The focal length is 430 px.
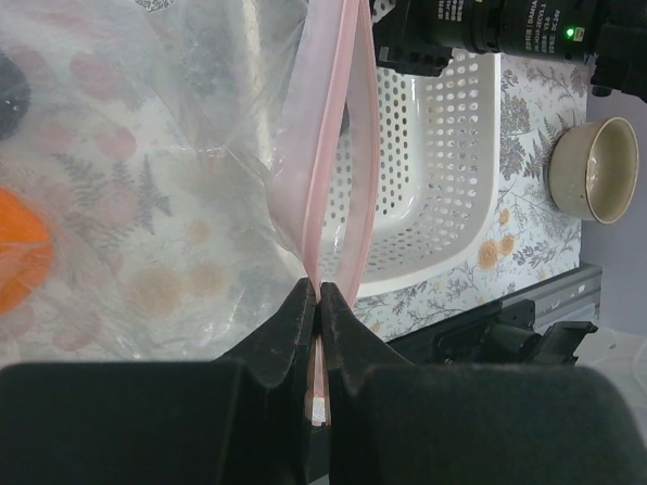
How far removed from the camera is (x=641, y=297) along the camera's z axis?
26.44 inches

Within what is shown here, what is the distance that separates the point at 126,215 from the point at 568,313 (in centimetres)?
66.9

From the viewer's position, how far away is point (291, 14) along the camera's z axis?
348 mm

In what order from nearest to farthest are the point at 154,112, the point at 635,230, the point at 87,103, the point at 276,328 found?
the point at 276,328, the point at 87,103, the point at 154,112, the point at 635,230

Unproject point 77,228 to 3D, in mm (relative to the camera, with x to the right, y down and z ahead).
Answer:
(-173, -10, 296)

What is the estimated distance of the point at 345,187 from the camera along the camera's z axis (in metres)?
0.401

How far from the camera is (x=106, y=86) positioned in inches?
11.54

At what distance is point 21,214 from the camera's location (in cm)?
23.8

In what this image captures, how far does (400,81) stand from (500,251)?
10.76 inches

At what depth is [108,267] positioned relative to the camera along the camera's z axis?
31.0 centimetres

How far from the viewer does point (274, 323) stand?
101mm

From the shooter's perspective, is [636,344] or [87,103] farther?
[636,344]

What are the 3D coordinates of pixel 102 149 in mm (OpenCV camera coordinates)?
(-156, -66, 297)

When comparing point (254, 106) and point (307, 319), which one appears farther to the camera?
point (254, 106)

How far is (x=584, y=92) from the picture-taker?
0.618m

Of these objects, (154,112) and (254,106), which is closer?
(154,112)

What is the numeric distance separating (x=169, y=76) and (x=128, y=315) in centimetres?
18.3

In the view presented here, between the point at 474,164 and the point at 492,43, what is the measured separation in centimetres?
16.2

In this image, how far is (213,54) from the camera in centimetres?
32.8

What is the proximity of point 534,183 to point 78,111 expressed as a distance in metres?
0.545

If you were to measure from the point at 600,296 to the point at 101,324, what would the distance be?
0.764 metres

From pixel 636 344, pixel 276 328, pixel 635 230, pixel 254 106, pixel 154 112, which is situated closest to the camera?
pixel 276 328

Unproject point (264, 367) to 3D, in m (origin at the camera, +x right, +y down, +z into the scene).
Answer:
(-0.010, 0.022, 0.075)
